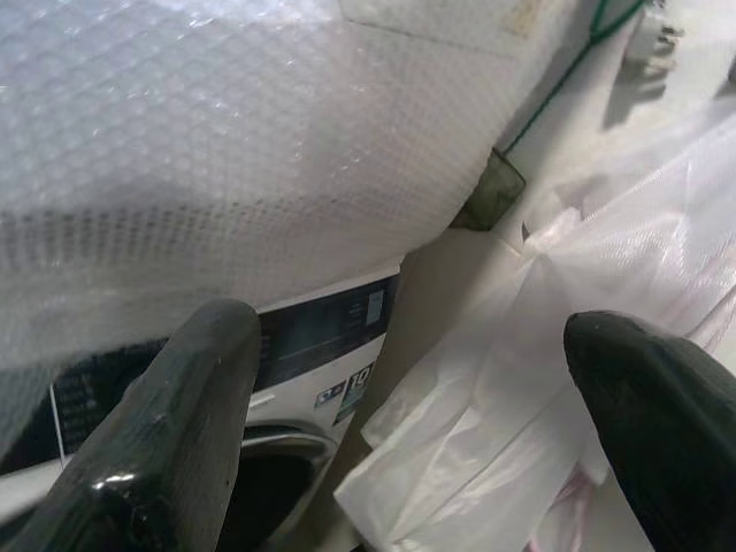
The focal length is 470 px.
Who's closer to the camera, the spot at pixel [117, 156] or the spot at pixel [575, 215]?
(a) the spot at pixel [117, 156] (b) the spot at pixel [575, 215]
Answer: a
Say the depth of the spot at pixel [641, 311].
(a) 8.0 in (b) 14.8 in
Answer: b
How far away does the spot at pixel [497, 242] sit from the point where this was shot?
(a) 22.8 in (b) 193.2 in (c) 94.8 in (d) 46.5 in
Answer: a
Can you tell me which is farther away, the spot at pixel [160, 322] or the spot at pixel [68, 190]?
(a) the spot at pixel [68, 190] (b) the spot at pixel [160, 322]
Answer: b
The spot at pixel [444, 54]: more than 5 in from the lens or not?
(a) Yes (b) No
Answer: a
